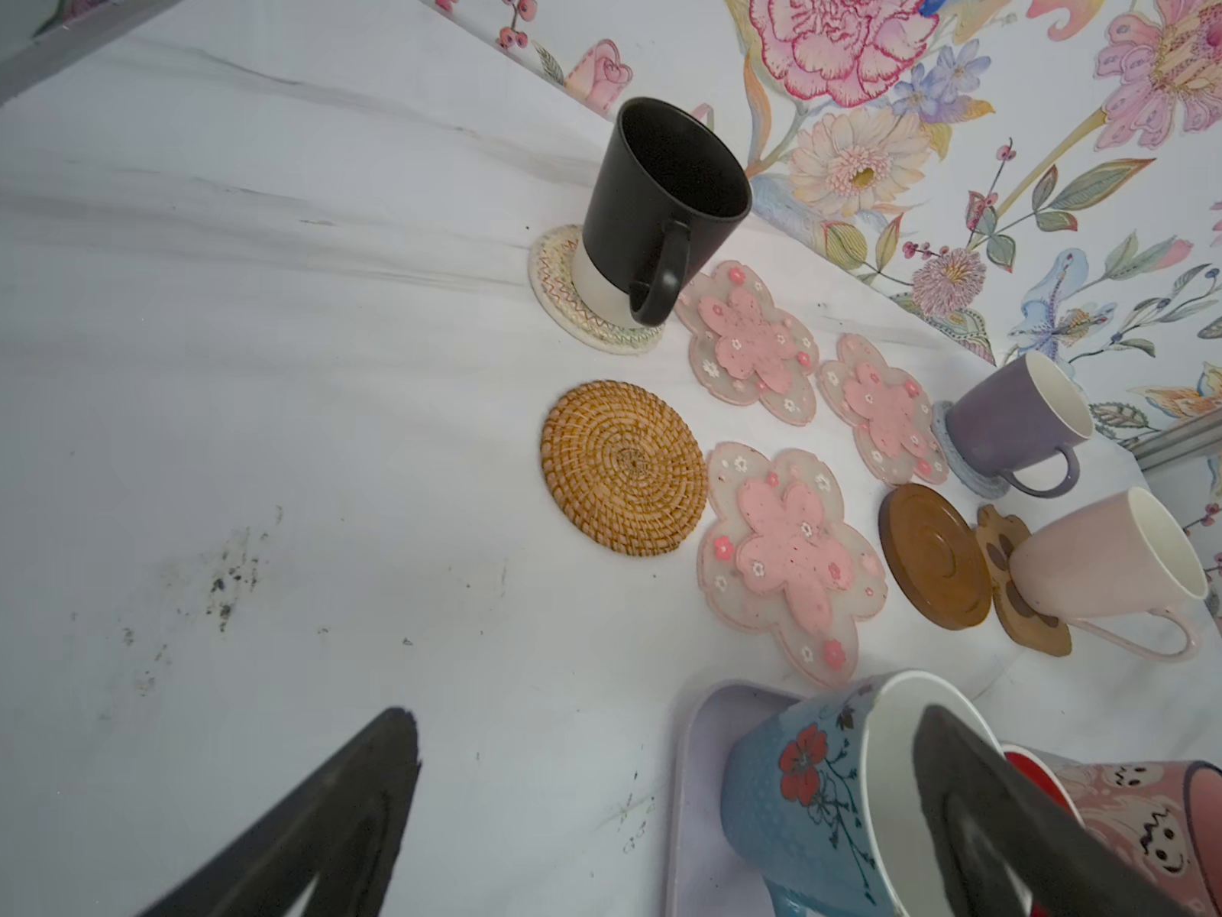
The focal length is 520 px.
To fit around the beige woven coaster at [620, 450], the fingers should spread 105 mm.
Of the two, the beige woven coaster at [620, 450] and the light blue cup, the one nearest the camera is the light blue cup.
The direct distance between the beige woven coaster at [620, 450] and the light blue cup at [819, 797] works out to 190 mm.
